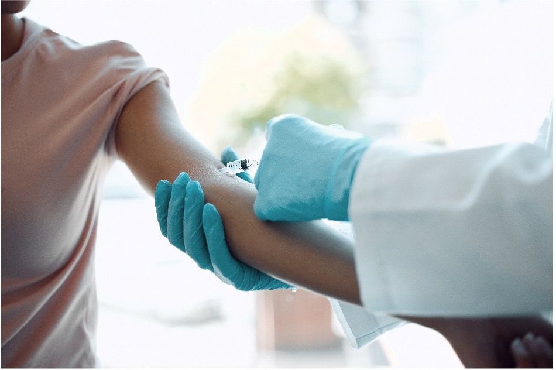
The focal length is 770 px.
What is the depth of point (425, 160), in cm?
72.6
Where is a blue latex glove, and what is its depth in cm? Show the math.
Pixel: (205, 230)
Edges: (164, 180), (251, 289)
Size in pixels = √((251 − 164)² + (289 − 180)²) = 139 px
True size ≈ 16.1 cm
Depth = focal length × true size ÷ size in pixels = 770 × 16.1 ÷ 139 = 89.2 cm
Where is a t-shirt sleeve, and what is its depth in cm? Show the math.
Pixel: (128, 84)
Edges: (109, 156), (136, 51)
Size in pixels = √((136 − 109)² + (156 − 51)²) = 108 px
True size ≈ 13.9 cm
Depth = focal length × true size ÷ size in pixels = 770 × 13.9 ÷ 108 = 99.1 cm
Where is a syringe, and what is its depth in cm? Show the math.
Pixel: (239, 166)
Edges: (219, 170), (258, 161)
Size in pixels = √((258 − 219)² + (170 − 161)²) = 40 px
True size ≈ 5.1 cm
Depth = focal length × true size ÷ size in pixels = 770 × 5.1 ÷ 40 = 98.2 cm
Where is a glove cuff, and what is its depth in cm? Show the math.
Pixel: (343, 180)
Edges: (329, 219), (357, 139)
Size in pixels = √((357 − 329)² + (219 − 139)²) = 85 px
True size ≈ 8.6 cm
Depth = focal length × true size ÷ size in pixels = 770 × 8.6 ÷ 85 = 77.9 cm
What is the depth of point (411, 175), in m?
0.728
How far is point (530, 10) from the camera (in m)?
1.254
